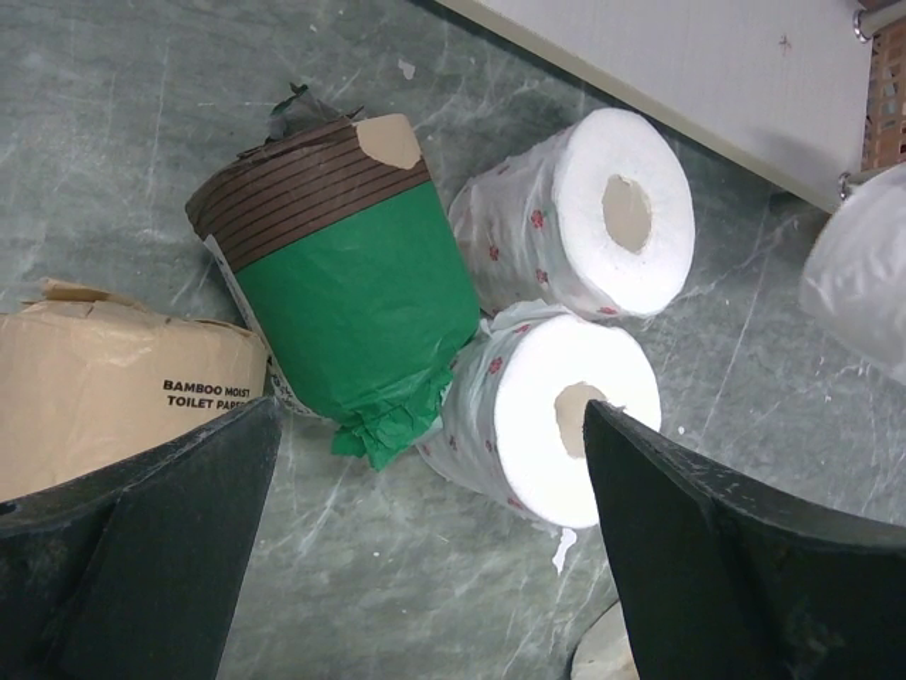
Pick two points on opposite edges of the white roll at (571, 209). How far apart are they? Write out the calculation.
Physical size ≈ 10.0 cm
Endpoints: (545, 141), (612, 316)
Apparent size = √((612 − 545)² + (316 − 141)²) = 187 px
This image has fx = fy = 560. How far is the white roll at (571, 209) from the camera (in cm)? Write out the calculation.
Distance = focal length × physical size ÷ apparent size = 560 × 10.0 ÷ 187 = 29.9 cm
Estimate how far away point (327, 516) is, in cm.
33.7
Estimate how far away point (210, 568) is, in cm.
10.1
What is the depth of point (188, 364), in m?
0.21
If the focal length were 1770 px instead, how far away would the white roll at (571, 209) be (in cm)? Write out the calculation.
Distance = focal length × physical size ÷ apparent size = 1770 × 10.0 ÷ 187 = 94.7 cm
